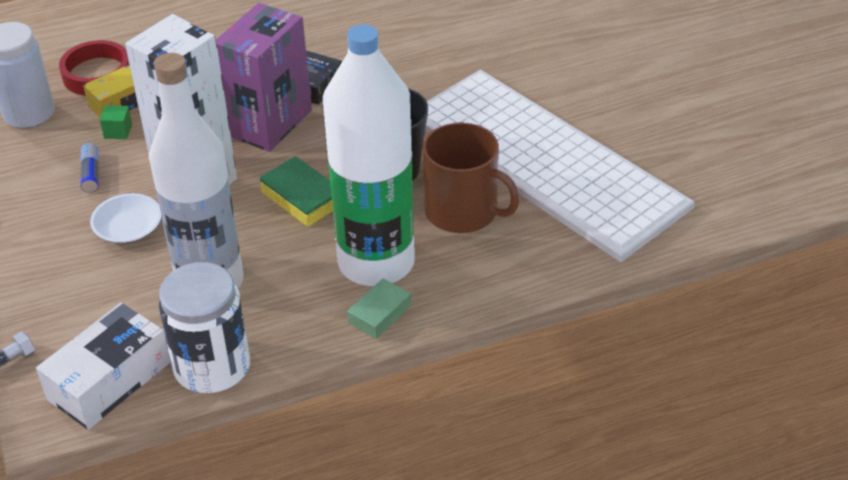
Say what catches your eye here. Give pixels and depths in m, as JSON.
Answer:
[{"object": "mug", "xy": [465, 189], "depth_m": 1.490}, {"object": "block", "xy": [116, 122], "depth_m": 1.652}]

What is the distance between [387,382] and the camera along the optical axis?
2456mm

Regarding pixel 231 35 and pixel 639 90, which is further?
pixel 639 90

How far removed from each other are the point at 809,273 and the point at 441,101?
1234 mm

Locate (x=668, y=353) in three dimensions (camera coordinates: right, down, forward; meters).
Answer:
(0.461, 0.214, 2.495)

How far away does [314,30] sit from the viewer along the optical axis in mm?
1834

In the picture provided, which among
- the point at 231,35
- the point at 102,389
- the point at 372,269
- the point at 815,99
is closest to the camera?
the point at 102,389

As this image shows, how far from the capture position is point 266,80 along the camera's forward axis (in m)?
1.581

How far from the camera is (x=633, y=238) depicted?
150.6 cm

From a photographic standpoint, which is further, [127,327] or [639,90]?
[639,90]

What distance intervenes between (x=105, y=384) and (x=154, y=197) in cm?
32.7

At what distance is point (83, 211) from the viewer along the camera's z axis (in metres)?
1.576

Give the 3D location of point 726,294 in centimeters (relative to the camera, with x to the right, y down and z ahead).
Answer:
(59.5, 10.7, 260.2)

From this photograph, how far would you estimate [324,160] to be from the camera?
163.5 centimetres

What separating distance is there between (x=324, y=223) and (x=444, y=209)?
146mm

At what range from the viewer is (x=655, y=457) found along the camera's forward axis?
232.3 cm

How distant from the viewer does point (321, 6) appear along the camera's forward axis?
1.875 metres

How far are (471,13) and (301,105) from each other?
322 mm
